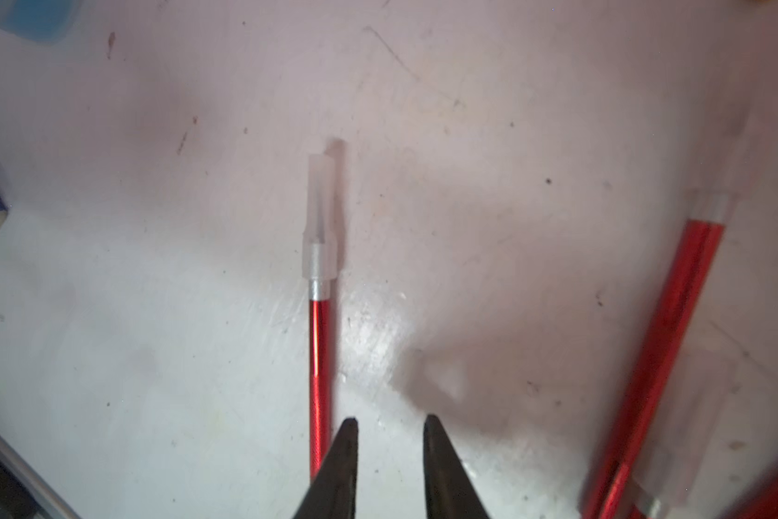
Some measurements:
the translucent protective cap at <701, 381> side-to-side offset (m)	right by 0.090
